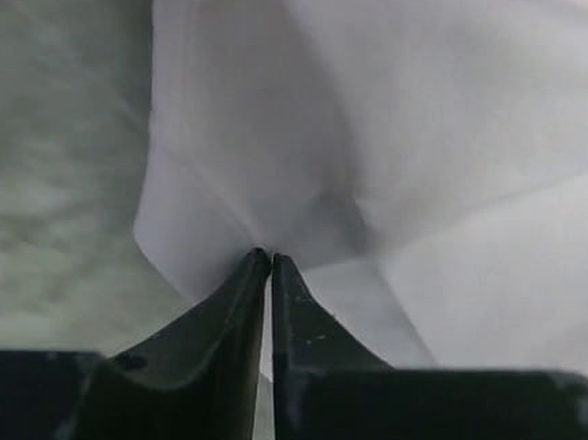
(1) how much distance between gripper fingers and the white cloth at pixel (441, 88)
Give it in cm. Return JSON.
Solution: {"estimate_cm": 6.5}
